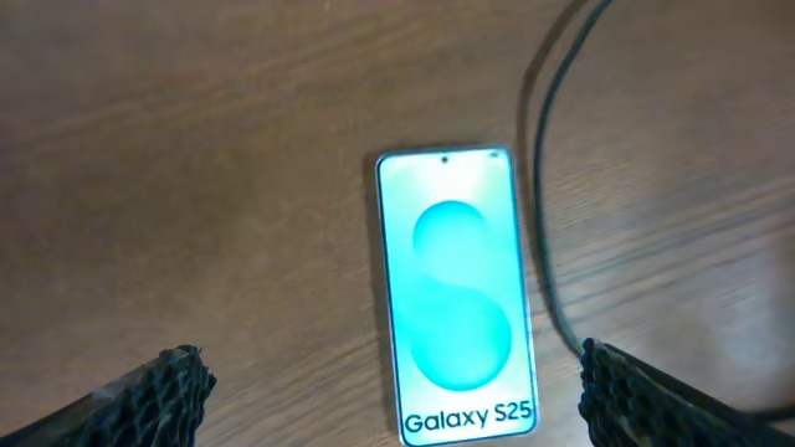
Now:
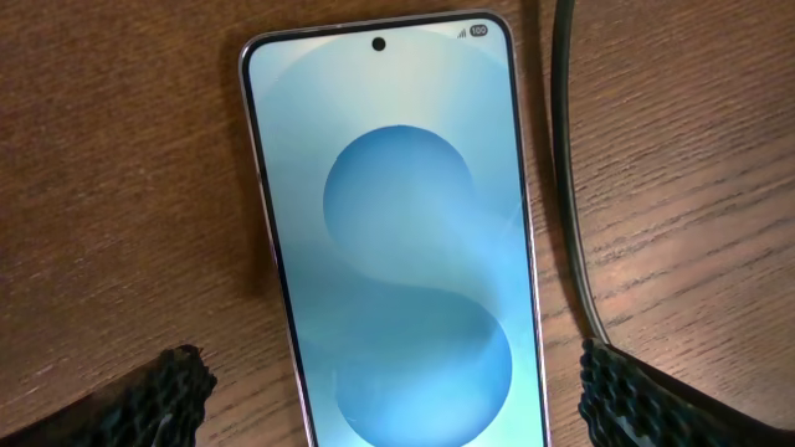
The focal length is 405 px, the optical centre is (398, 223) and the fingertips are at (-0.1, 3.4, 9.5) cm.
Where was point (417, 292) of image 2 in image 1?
[459, 289]
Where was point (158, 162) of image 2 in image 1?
[326, 212]
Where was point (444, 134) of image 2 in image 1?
[474, 206]
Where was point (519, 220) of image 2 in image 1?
[515, 253]
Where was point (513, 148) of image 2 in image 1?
[511, 215]
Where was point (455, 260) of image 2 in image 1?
[480, 272]
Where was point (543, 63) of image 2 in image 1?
[529, 171]
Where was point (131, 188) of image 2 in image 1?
[310, 225]
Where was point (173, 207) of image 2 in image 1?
[329, 236]
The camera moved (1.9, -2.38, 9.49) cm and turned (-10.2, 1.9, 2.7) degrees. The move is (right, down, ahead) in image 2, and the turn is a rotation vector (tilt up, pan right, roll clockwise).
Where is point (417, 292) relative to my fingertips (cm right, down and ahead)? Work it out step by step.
Match in image 1: (459, 289)
Lens distortion: small
Corrected for the turn = (459, 289) rotated by (10.2, -1.9, -2.7) degrees = (446, 214)
Disparity in y = 214 - 292 = -78 px
Pixels from centre = 214 - 223 = -9 px
Depth = (focal length * move down - pixels from centre * move ahead) / disparity = (405 * (-2.38) - (-9) * 9.49) / (-78) = (-963.9 - (-85.41)) / (-78) = -878.49 / (-78) = 11.3 cm
Right of the camera = (x - centre x) * depth / focal length = (417 - 398) * 11.3 / 405 = 0.5 cm
Down from the camera = (y - centre y) * depth / focal length = (292 - 223) * 11.3 / 405 = 1.9 cm
Offset = (right, down, depth) - fingertips = (0.5, 1.9, 11.3) - (-0.1, 3.4, 9.5) = (0.6, -1.5, 1.8) cm
If I closed now, would that point be between the fingertips? no
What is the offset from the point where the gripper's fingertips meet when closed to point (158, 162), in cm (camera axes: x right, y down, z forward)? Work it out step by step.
Match in image 1: (326, 212)
Lens distortion: small
Corrected for the turn = (326, 212) rotated by (10.2, -1.9, -2.7) degrees = (308, 142)
Disparity in x = 308 - 158 = 150 px
Pixels from centre = 308 - 398 = -90 px
Depth = (focal length * move right - pixels from centre * move ahead) / disparity = (405 * 1.9 - (-90) * 9.49) / 150 = (769.5 - (-854.1)) / 150 = 1623.6 / 150 = 10.8 cm
Right of the camera = (x - centre x) * depth / focal length = (158 - 398) * 10.8 / 405 = -6.4 cm
Down from the camera = (y - centre y) * depth / focal length = (162 - 223) * 10.8 / 405 = -1.6 cm
Offset = (right, down, depth) - fingertips = (-6.4, -1.6, 10.8) - (-0.1, 3.4, 9.5) = (-6.3, -5.0, 1.3) cm
If I closed now, would that point be between the fingertips? no
